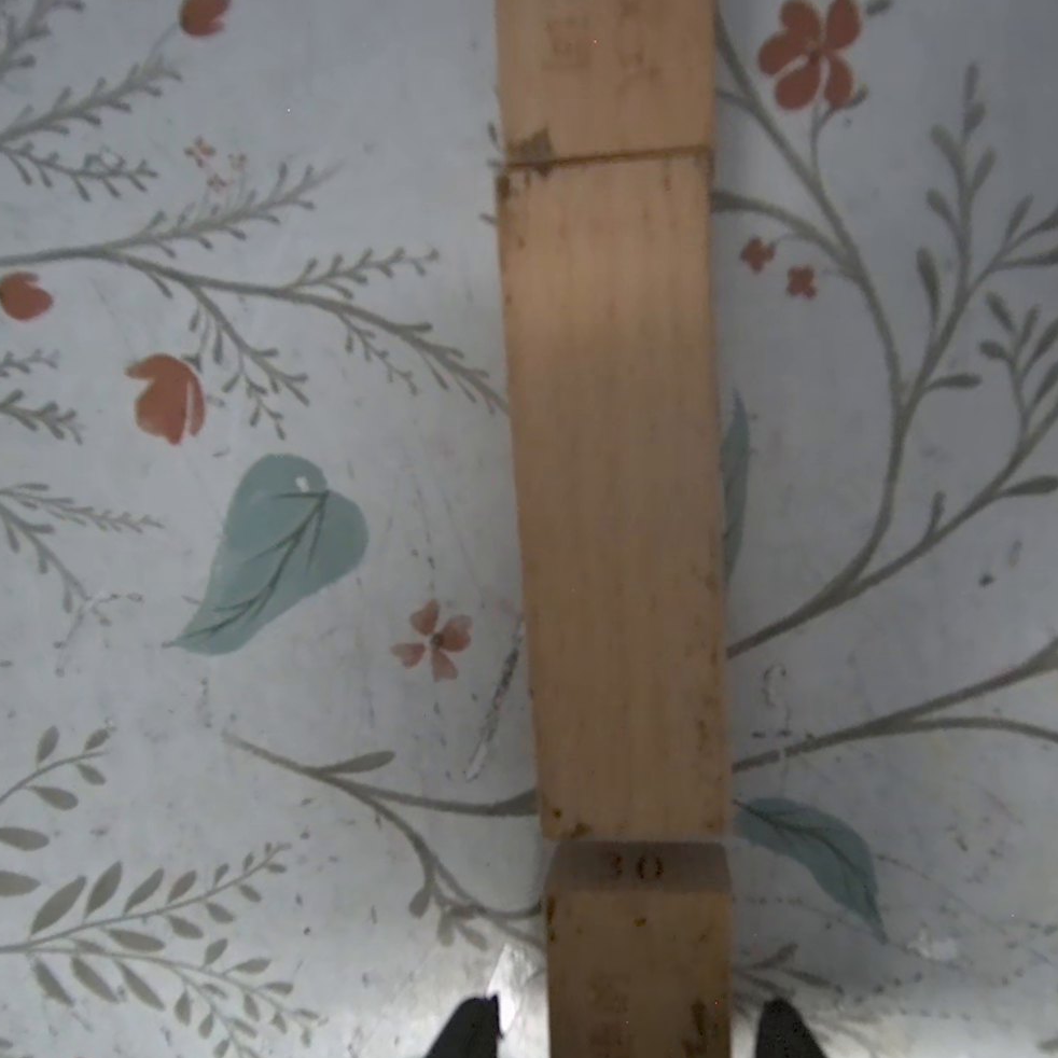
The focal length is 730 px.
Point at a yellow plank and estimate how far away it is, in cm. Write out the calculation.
Pixel: (602, 60)
Endpoints: (499, 79), (713, 79)
Size in pixels = 713 - 499 = 214 px
Actual size ≈ 2.4 cm
Depth = focal length · actual size / size in pixels = 730 · 2.4 / 214 = 8.2 cm
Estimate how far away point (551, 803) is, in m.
0.09
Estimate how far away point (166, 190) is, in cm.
10.1
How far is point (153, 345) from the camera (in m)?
0.10
